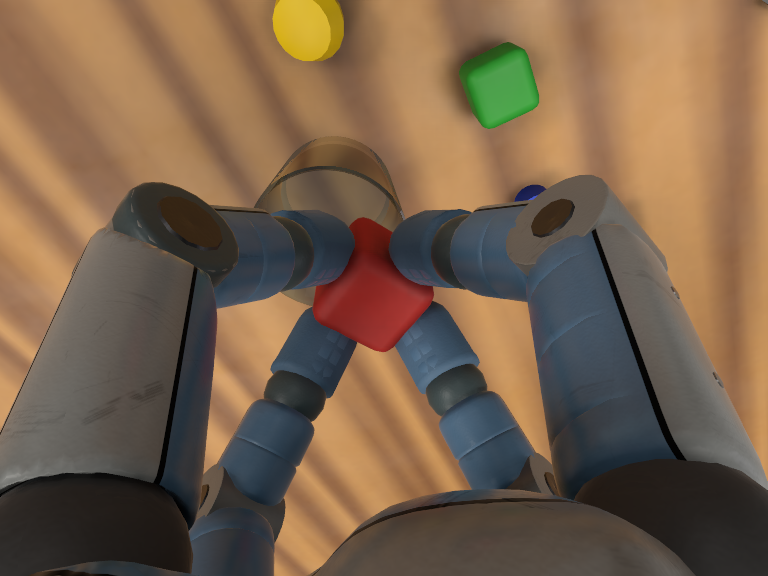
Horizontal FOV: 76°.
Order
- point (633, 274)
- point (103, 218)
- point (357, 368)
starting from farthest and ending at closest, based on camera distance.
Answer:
point (357, 368) > point (103, 218) > point (633, 274)

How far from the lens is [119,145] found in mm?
247

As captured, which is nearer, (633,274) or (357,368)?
(633,274)

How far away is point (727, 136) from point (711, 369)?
0.827ft

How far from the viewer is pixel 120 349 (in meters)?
0.060

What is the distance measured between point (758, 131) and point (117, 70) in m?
0.320

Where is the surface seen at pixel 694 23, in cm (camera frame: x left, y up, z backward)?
(-14.3, 12.1, -22.4)

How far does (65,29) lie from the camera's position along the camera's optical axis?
218 millimetres

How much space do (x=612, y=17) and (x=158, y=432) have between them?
253mm

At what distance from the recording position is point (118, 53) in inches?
8.83

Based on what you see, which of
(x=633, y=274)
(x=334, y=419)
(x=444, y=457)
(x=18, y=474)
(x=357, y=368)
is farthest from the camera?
(x=444, y=457)

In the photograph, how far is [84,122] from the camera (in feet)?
0.790

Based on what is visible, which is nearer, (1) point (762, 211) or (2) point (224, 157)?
(2) point (224, 157)

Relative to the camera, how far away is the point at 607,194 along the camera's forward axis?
0.081m

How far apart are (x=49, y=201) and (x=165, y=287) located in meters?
0.246

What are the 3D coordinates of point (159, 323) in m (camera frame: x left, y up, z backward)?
(0.030, -0.005, -0.066)

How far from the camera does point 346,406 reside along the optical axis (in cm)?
35.5

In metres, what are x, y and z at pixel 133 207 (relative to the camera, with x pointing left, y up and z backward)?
(0.040, 0.013, -0.079)

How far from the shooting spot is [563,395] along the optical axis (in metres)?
0.063

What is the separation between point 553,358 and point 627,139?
22.8cm

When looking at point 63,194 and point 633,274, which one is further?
point 63,194

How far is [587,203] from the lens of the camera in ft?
0.273

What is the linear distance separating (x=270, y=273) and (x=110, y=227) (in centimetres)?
3.3
